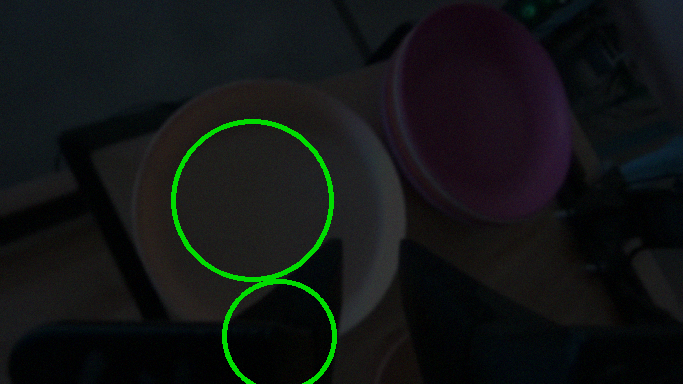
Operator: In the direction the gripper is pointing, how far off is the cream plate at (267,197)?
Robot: Looks like 13.6 cm.
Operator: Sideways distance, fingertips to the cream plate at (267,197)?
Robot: Roughly 6.6 cm left for the cream plate at (267,197).
